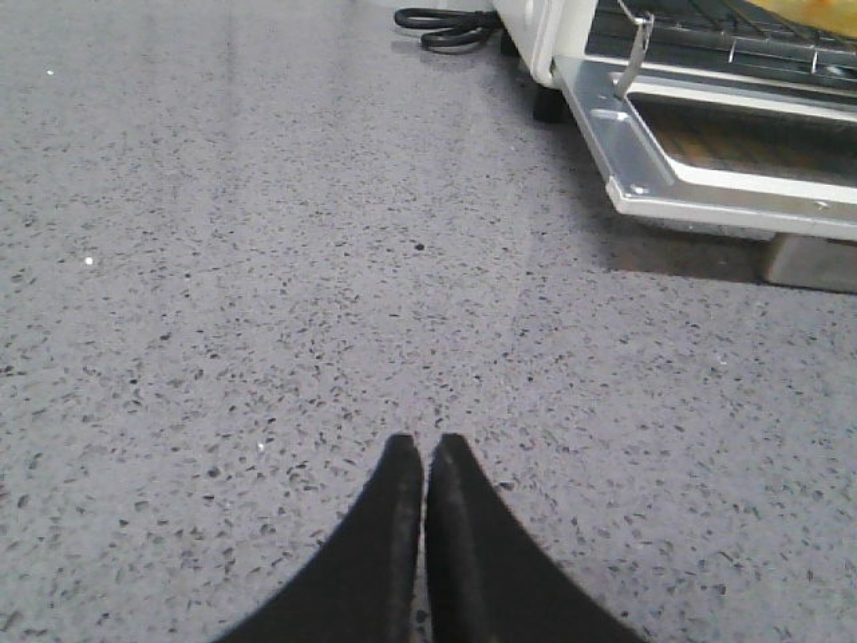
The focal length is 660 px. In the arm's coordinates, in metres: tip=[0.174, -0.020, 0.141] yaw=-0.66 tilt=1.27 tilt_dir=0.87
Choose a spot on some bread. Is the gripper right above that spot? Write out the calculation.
Bread: pixel (828, 20)
Spot straight below the gripper: (397, 602)
Offset right in the image ≈ 0.198 m
Offset up in the image ≈ 0.274 m
Image right, in the arm's axes = (cos(yaw), sin(yaw)) = (cos(-0.66), sin(-0.66)) = (0.790, -0.613)
Image up, in the arm's axes = (-sin(yaw), cos(yaw)) = (0.613, 0.790)
Move = offset right · image right + offset up · image up = 0.198 · (0.790, -0.613) + 0.274 · (0.613, 0.790) = (0.324, 0.095) m
New position = tip + move = (0.174, -0.020) + (0.324, 0.095) = (0.498, 0.075) m
Length of the move = √(0.324² + 0.095²) = 0.338 m
Lined up (within 0.02 m)? 0.338 ≥ 0.02, so no
